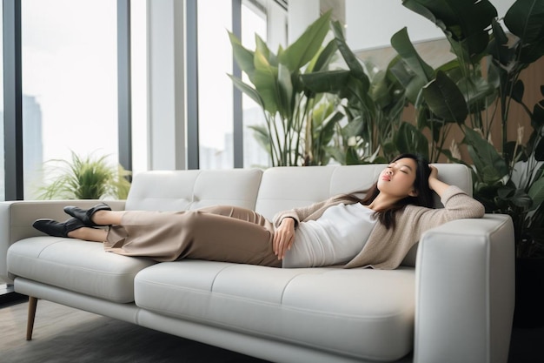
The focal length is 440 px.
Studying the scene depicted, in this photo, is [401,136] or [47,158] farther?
[47,158]

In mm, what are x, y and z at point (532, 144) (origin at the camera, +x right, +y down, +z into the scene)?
(1278, -179, 2154)

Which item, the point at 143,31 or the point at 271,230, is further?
the point at 143,31

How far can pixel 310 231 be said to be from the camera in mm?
1725

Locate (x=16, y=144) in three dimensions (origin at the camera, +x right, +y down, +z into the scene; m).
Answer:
(-1.59, -0.23, 2.73)

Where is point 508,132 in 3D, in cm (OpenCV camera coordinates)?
(196, -40, 363)

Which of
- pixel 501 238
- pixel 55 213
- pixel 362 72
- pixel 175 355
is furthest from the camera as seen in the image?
pixel 362 72

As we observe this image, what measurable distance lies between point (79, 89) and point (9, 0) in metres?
0.86

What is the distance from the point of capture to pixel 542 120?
2.16 metres

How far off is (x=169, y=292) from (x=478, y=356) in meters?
0.95

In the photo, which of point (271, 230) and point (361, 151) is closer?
point (271, 230)

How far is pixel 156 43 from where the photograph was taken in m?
3.93

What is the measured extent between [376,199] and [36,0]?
2901 millimetres

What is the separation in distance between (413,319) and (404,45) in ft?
5.52

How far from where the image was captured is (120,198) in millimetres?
3137

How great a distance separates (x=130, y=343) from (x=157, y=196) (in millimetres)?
843

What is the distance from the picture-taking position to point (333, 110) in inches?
156

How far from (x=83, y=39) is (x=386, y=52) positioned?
8.39 feet

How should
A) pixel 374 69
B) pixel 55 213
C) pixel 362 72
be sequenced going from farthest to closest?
pixel 374 69 > pixel 362 72 > pixel 55 213

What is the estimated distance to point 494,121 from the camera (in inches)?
144

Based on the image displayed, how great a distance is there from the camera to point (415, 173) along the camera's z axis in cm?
175

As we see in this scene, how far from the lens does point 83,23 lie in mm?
3605

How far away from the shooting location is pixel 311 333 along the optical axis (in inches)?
46.6
